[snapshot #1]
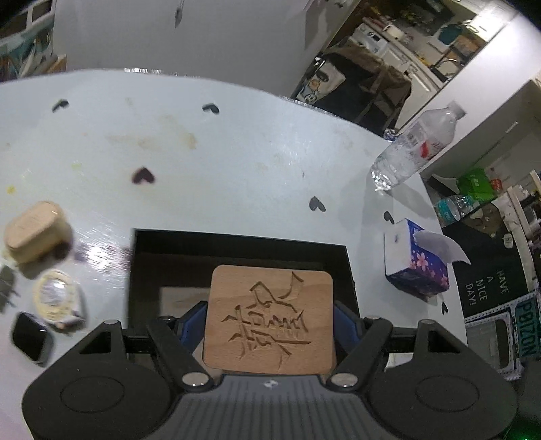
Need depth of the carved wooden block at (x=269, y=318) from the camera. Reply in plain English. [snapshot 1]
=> 5.3 in or so.
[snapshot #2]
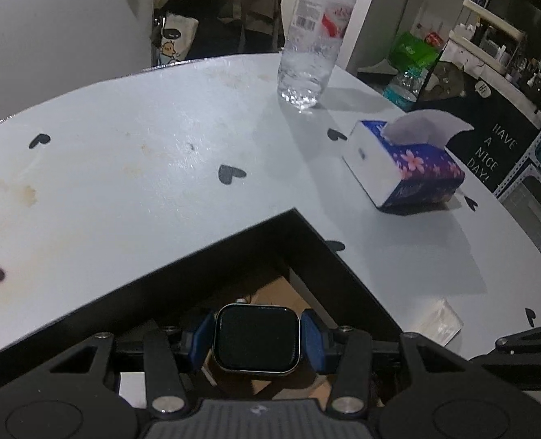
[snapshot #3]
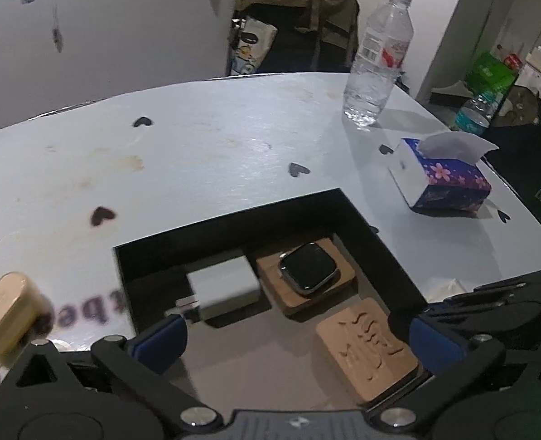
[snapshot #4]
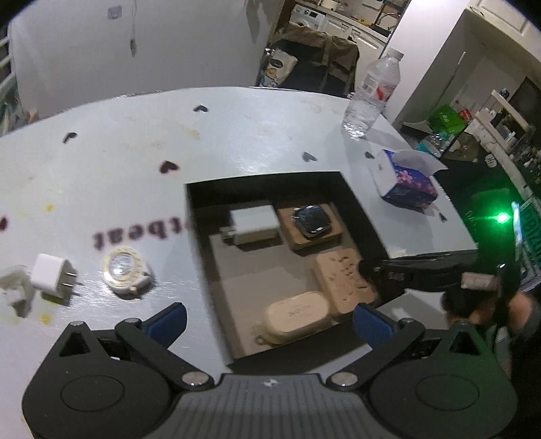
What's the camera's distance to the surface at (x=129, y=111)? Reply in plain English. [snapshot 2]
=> 12.4 in or so.
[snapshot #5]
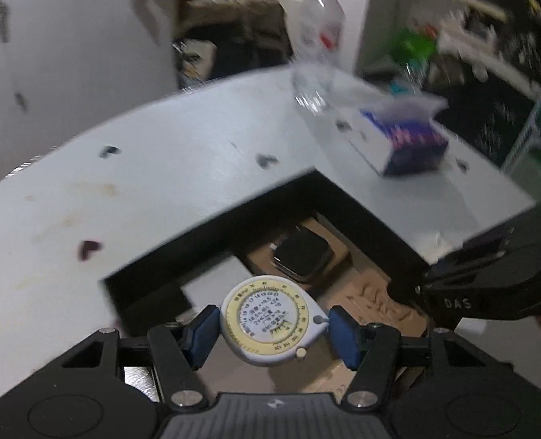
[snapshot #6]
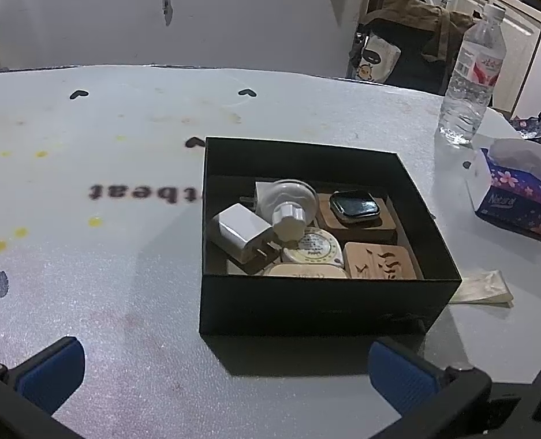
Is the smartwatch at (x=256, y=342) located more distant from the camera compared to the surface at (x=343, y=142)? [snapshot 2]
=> No.
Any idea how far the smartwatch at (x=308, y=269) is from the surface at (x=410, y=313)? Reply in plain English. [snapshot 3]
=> That's roughly 3.6 in.
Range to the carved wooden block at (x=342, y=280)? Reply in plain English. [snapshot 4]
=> Maybe 11.2 in.
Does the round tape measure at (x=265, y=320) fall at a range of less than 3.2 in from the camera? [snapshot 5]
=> No.
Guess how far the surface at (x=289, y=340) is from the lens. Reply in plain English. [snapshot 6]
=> 12.8 in from the camera.
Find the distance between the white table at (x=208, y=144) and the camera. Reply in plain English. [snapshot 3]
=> It's 16.5 in away.
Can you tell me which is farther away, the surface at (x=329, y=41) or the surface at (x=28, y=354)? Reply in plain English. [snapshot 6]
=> Farther: the surface at (x=329, y=41)
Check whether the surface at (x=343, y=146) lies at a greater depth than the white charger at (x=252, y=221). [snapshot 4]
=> Yes.
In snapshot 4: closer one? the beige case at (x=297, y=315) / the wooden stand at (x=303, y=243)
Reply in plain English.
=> The beige case is nearer.
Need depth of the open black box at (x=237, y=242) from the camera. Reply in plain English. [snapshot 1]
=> 8.4 in.
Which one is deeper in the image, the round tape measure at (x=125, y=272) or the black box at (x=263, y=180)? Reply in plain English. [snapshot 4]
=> The black box is farther.
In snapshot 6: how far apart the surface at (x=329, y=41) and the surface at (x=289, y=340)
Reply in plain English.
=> That's roughly 46.0 in.
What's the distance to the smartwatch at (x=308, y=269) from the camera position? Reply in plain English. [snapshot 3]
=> 10.8 in or so.
